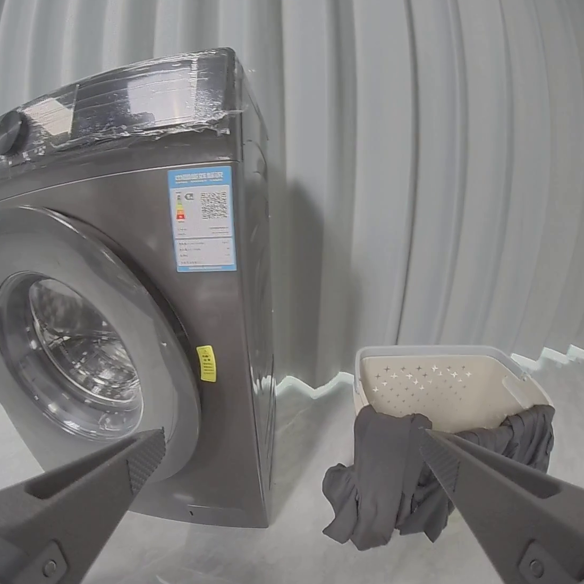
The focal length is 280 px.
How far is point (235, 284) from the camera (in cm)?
30.3
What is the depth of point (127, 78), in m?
0.22
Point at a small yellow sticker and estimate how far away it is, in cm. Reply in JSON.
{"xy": [205, 363], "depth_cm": 33.9}
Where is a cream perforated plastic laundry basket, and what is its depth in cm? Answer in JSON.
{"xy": [440, 382], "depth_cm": 62.4}
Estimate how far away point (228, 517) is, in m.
0.49
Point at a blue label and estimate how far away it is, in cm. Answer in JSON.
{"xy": [202, 217], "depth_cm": 27.6}
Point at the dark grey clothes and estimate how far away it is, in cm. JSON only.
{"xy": [387, 488], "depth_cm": 38.3}
